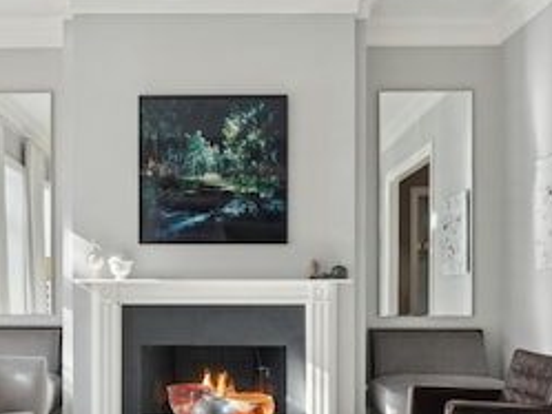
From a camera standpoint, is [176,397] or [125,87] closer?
[176,397]

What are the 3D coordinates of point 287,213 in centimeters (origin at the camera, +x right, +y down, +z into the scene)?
(7, 6, 541)

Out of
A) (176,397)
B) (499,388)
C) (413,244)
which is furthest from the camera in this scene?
(413,244)

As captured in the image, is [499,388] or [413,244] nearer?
[499,388]

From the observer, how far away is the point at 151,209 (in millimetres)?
5345

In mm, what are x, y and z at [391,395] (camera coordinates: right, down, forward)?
(740, 1223, 5146)

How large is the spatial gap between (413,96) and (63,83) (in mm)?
2559

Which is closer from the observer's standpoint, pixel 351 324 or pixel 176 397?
pixel 176 397

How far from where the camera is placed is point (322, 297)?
5.22m

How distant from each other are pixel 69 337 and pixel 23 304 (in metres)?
0.79

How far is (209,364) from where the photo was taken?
216 inches

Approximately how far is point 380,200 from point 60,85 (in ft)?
8.16

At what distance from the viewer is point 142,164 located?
5357mm

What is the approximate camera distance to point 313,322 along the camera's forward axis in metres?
5.21

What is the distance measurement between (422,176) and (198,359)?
2.18m

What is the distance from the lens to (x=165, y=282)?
16.9 feet

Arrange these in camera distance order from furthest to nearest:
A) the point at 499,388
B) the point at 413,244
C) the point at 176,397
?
the point at 413,244 → the point at 499,388 → the point at 176,397

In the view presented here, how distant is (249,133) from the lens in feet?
17.8

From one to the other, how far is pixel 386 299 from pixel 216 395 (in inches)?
118

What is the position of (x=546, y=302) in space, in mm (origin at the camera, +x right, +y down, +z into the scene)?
(1695, 617, 5181)

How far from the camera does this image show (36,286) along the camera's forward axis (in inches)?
230

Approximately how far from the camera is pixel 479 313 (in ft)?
19.7

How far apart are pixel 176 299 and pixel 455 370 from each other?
6.84 ft
